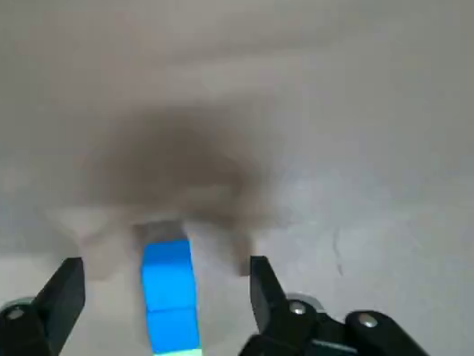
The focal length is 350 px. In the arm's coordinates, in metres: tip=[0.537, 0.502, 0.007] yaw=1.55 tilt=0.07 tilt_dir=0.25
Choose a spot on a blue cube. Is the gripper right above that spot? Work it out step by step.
Blue cube: pixel (167, 283)
Going straight down, the gripper lands at: (169, 263)
Gap right in the picture ≈ 0.000 m
Gap up in the picture ≈ 0.003 m
Picture right, in the arm's axes = (cos(yaw), sin(yaw)) = (cos(1.55), sin(1.55)) = (0.021, 1.000)
Picture up, in the arm's axes = (-sin(yaw), cos(yaw)) = (-1.000, 0.021)
Move = gap right × picture right + gap up × picture up = 0.000 × (0.021, 1.000) + 0.003 × (-1.000, 0.021) = (-0.003, 0.000) m
Goal = tip + move = (0.537, 0.502) + (-0.003, 0.000) = (0.534, 0.502) m
Length of the move = √((-0.003)² + 0.000²) = 0.003 m
Lined up (within 0.02 m)? 0.003 < 0.02, so yes
